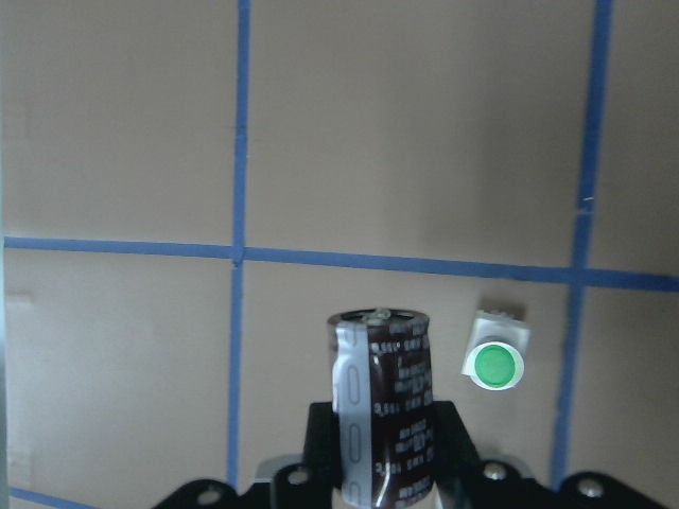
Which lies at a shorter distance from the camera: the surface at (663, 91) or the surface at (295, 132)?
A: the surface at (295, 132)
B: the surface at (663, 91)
B
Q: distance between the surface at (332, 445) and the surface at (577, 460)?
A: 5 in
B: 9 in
B
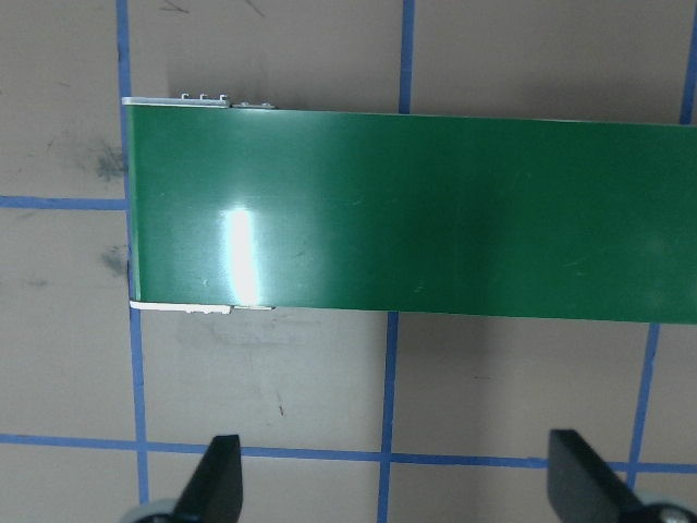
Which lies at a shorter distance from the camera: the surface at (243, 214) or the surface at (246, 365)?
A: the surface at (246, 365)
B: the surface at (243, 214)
B
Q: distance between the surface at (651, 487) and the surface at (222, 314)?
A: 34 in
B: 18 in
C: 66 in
B
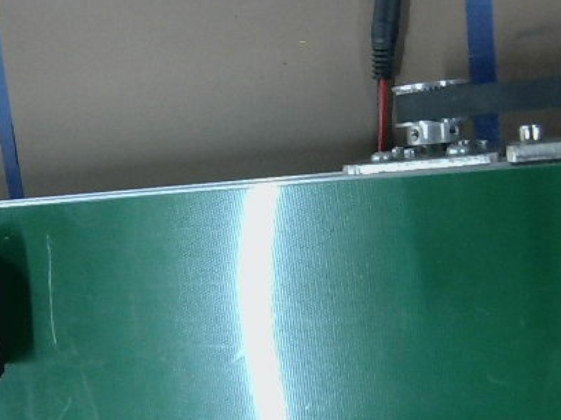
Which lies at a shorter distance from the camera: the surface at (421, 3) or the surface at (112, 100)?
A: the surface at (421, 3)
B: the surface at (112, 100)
A
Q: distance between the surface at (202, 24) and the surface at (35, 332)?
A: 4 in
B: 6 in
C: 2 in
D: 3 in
B
